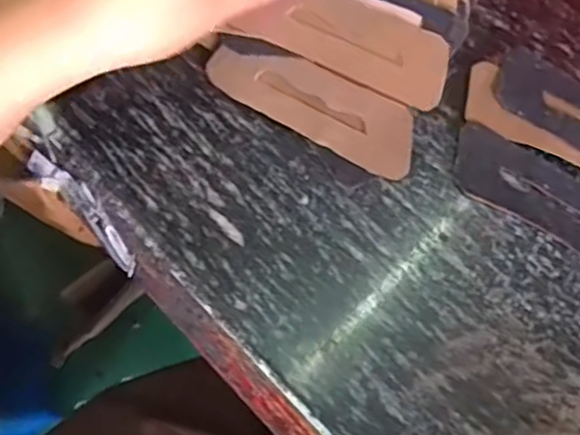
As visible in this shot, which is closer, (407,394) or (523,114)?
(407,394)

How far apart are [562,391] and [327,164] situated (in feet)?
0.550

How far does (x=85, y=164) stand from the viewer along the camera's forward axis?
38.7 centimetres

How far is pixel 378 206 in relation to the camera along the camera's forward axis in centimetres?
36.6

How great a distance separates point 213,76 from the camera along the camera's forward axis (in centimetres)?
38.1

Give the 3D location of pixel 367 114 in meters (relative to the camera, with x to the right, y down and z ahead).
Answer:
(0.042, -0.056, 0.362)

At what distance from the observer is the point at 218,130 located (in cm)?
37.8

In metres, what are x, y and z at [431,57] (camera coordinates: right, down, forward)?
(0.076, -0.086, 0.360)

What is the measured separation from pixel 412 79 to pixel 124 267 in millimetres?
196

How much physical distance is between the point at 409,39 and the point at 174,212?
0.512 ft

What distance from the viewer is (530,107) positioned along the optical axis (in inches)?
14.69

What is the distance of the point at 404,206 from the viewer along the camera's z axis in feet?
1.201

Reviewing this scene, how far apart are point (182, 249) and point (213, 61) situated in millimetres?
108

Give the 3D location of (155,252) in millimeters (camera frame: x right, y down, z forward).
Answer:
(-74, 19, 375)

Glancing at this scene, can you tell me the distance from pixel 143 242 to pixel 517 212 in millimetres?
206

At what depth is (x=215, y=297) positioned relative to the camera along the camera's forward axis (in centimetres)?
35.1

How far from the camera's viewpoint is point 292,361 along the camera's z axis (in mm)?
340

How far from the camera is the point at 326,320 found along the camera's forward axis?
34.6cm

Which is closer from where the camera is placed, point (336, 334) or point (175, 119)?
point (336, 334)

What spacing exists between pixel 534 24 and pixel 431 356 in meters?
0.210
